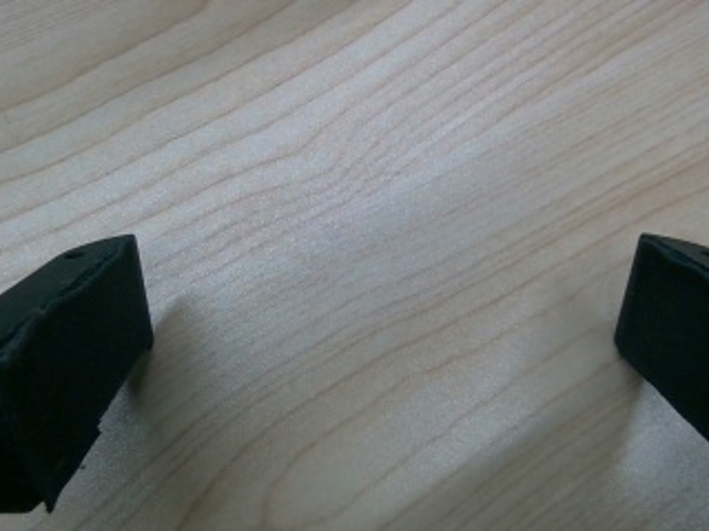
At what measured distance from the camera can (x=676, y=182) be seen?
0.110 m

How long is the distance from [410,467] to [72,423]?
55mm

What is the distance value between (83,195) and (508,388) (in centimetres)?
9.9

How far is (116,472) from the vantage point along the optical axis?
3.32 inches

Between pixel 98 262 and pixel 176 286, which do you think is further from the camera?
pixel 176 286

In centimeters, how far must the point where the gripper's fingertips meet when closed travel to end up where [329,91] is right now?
4.8

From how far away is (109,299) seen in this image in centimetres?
7.1

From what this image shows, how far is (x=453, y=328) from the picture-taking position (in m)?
0.096

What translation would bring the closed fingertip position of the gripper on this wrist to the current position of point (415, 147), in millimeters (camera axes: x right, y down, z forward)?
(5, -30, 1)

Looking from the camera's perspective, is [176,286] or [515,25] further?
[515,25]

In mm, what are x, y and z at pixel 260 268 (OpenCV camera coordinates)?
(-20, 1, 100)

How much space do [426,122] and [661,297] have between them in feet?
0.210

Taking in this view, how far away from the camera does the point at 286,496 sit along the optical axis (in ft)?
0.274

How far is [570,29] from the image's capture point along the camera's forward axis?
0.420 ft

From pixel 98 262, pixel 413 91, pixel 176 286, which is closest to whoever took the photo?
pixel 98 262

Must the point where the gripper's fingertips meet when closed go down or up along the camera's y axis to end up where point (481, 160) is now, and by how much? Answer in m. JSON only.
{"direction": "up", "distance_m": 0.026}

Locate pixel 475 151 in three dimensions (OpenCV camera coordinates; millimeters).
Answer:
(28, -27, 112)

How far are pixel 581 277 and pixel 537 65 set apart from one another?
0.191 ft

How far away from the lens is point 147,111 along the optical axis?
115 mm

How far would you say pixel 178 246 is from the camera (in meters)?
0.101

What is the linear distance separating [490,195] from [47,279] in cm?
8.6

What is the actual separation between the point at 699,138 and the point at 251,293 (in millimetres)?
111

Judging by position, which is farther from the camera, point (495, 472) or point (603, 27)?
point (603, 27)

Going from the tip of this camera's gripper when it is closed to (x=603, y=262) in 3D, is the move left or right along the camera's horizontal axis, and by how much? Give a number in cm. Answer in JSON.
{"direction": "right", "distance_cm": 4.4}

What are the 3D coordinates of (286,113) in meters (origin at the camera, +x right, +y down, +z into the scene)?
(-0.016, -0.036, 0.115)

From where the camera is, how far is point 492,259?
10.2 cm

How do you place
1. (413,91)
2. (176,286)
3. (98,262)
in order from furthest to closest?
1. (413,91)
2. (176,286)
3. (98,262)
